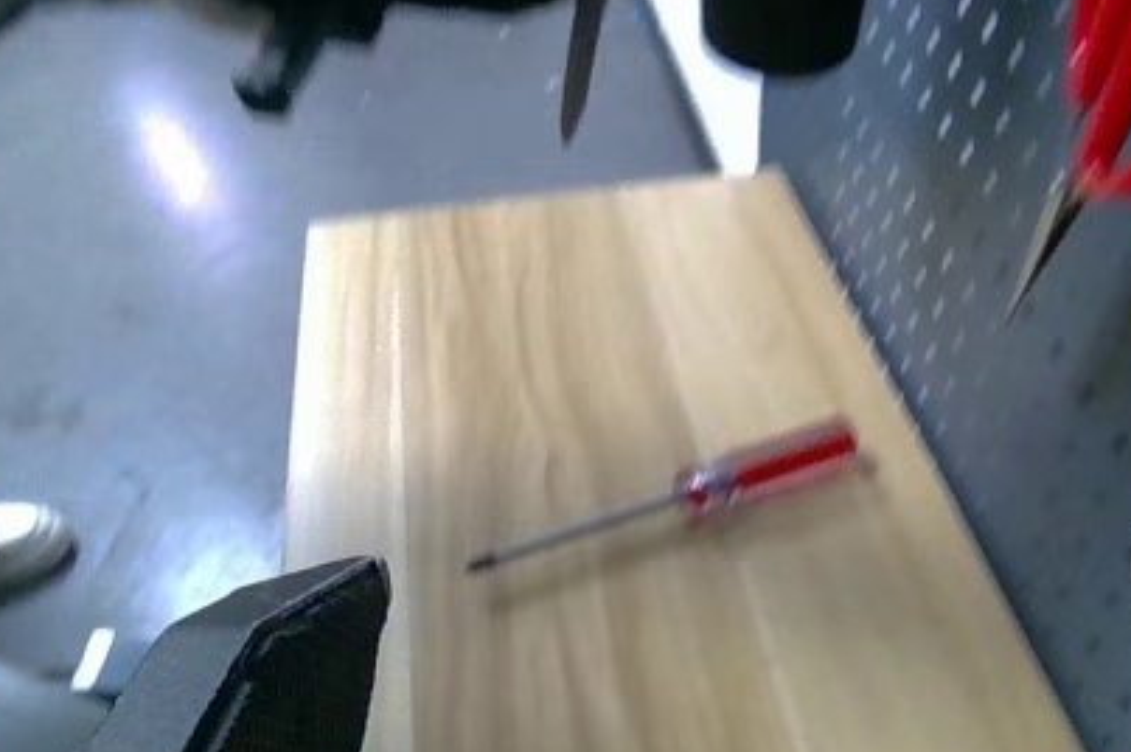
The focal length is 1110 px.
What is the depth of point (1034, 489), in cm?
42.5
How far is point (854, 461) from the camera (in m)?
0.50
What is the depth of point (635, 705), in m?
0.41
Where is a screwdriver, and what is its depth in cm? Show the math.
Location: (812, 453)
Edge pixels: (466, 569), (858, 438)
Size in pixels = √((858 - 466)² + (569 - 438)²) = 413 px
True size ≈ 18.2 cm
Distance = focal length · true size / size in pixels = 1110 · 18.2 / 413 = 48.9 cm
